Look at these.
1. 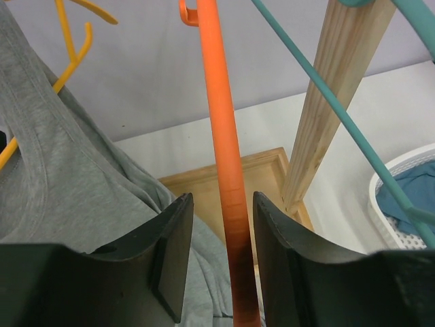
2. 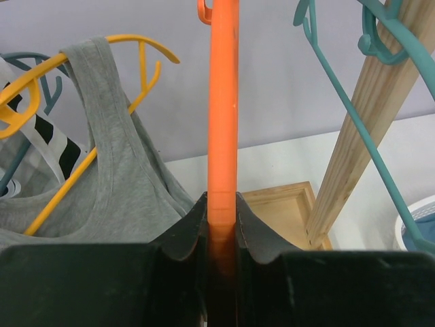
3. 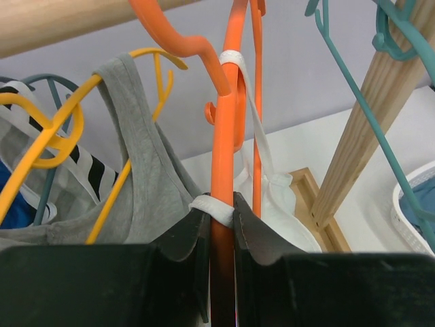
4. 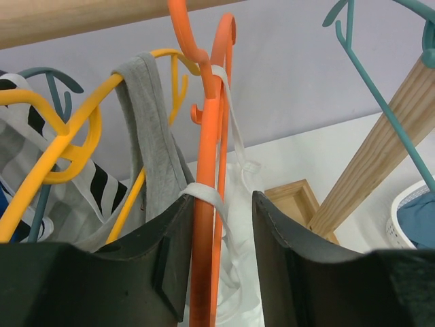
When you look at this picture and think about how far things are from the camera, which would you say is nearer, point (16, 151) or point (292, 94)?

point (16, 151)

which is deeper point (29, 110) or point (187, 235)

point (29, 110)

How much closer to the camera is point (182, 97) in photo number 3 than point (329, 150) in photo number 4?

0.134 m

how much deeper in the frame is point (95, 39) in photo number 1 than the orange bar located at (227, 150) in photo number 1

0.353 m

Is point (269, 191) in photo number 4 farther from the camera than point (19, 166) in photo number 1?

yes

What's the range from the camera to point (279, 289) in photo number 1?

0.076 m

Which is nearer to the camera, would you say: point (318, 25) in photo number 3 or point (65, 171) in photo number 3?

point (65, 171) in photo number 3

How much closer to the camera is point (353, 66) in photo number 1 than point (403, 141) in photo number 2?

0.503 m

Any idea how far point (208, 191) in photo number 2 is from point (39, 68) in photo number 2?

0.194 m

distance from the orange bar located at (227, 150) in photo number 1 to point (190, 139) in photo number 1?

0.576 m

